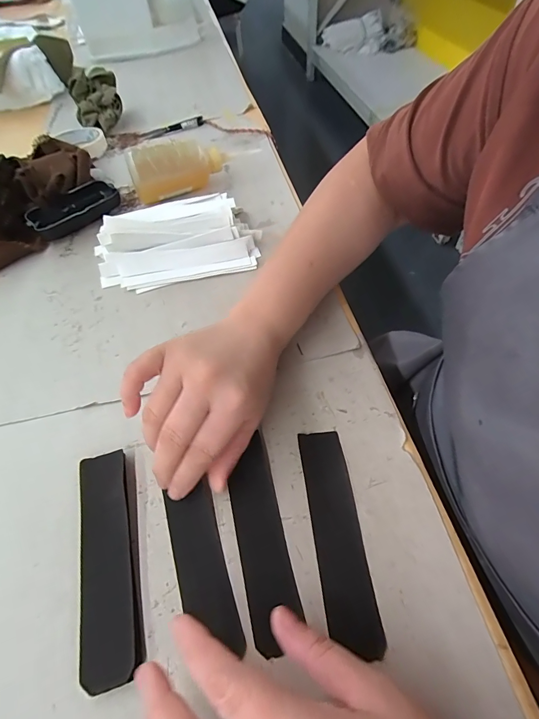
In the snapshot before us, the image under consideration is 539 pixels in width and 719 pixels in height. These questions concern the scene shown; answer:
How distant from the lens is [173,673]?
21.5 centimetres

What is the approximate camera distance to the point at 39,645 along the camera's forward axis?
22.6 cm

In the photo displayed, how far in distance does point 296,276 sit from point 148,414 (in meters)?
0.16

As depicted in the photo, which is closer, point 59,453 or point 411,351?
point 59,453

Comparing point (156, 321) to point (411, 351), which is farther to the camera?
point (411, 351)

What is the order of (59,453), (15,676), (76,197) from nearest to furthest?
(15,676) < (59,453) < (76,197)

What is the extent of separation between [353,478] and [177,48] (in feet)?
3.44

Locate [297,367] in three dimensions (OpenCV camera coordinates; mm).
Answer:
(25, 7, 332)

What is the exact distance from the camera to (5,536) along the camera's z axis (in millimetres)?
261

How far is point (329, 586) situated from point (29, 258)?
1.509ft

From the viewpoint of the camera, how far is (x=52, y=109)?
27.86 inches

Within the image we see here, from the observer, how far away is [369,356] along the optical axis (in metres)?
0.33

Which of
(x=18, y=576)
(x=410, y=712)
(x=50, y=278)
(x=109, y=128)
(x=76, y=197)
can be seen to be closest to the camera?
(x=410, y=712)

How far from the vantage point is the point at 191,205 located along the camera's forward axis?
16.74 inches

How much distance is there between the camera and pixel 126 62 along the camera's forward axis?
840 millimetres

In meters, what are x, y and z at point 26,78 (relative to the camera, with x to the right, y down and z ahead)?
(-0.433, -0.501, 0.667)

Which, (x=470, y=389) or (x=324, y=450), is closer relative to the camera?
(x=470, y=389)

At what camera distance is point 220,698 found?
163mm

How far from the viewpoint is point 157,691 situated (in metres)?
0.18

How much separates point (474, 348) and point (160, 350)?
7.98 inches

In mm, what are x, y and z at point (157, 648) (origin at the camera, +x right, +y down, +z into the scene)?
(-67, 172, 223)

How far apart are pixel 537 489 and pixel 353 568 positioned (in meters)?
0.12

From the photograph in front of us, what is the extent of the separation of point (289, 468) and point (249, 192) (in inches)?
14.72
